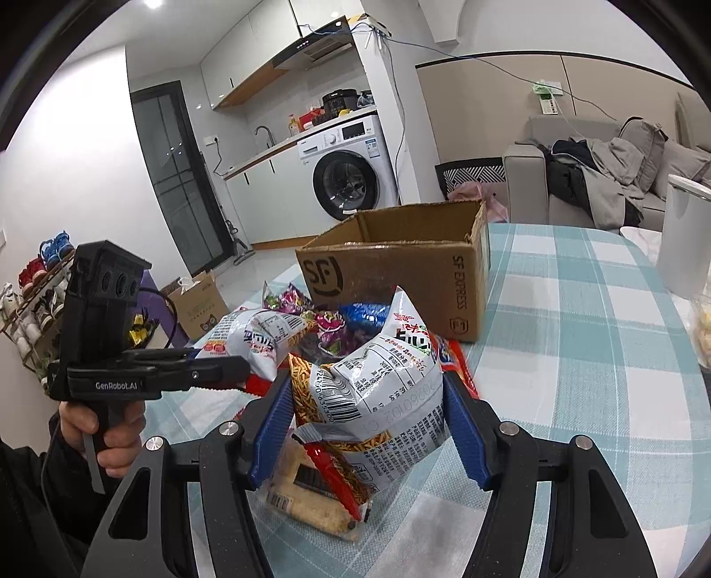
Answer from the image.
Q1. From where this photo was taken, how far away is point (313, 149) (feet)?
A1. It's 6 feet away.

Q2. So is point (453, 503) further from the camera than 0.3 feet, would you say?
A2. Yes

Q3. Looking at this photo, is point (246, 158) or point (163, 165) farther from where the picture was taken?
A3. Point (246, 158), it's more distant.

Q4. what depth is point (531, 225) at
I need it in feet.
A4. About 2 feet.

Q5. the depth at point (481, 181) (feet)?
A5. Somewhere near 6 feet.

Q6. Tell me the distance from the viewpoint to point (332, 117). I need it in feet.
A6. It's roughly 6 feet from the lens.

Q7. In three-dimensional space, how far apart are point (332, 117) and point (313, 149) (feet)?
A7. I get 1 foot.

